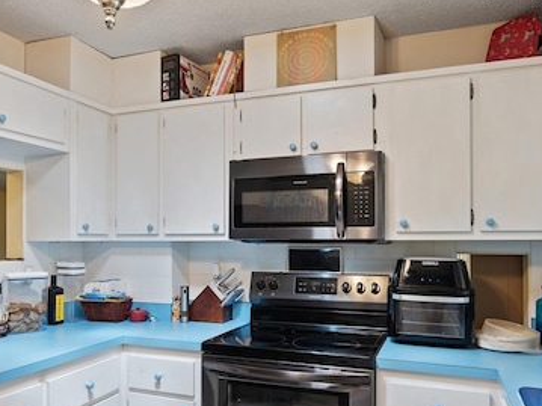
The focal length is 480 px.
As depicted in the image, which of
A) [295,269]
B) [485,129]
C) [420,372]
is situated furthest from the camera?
[295,269]

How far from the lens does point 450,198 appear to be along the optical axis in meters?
2.17

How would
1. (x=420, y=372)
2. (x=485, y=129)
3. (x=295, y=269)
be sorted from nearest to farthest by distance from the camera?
1. (x=420, y=372)
2. (x=485, y=129)
3. (x=295, y=269)

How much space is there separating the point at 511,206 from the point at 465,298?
45 centimetres

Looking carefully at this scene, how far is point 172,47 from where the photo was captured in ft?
9.04

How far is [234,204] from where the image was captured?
248 cm

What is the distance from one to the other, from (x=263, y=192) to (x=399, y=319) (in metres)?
0.89

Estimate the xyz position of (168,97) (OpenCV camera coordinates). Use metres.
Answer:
(-0.58, -0.58, 2.74)

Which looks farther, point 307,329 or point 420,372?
point 307,329

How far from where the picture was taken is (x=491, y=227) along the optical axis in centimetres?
211

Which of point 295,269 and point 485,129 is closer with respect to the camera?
point 485,129

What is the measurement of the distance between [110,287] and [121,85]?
3.91 ft

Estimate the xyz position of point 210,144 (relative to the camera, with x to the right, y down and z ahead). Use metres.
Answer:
(-0.32, -0.31, 2.59)

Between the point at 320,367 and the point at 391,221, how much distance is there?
77cm

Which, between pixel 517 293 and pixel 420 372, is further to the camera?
pixel 517 293

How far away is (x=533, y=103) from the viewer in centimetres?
209

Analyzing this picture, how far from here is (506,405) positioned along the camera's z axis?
1.57 meters

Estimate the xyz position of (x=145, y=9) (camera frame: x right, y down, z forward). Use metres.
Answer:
(-0.58, -0.89, 2.31)

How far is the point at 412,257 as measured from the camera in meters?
2.38

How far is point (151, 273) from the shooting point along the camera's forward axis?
9.21 ft

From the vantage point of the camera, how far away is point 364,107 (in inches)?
91.5

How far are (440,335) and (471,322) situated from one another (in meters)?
0.14

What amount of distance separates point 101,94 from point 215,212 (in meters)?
1.00
